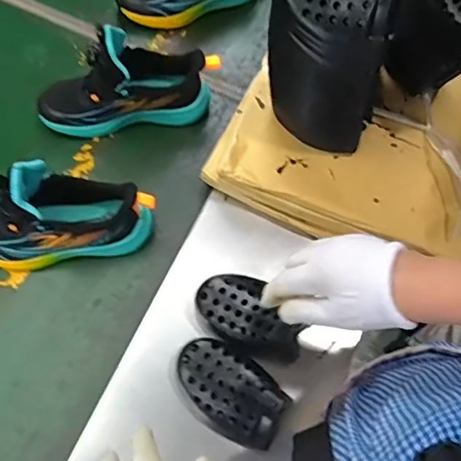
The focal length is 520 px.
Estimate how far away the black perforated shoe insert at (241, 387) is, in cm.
53.7
